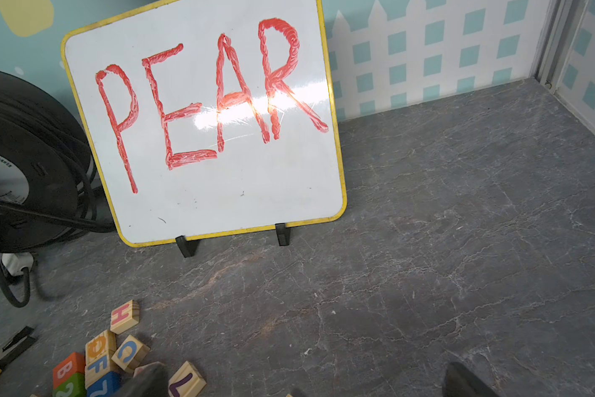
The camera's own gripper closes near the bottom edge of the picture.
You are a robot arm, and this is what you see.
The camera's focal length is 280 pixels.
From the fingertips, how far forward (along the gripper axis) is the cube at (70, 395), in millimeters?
141 mm
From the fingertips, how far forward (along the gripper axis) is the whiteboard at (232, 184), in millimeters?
306 mm
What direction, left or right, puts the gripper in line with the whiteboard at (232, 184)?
Left
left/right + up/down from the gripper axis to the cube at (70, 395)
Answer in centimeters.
26.9 cm to the left, then 21.6 cm down
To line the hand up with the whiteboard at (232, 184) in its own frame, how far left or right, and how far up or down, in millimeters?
103 mm to the left, then 39 mm down
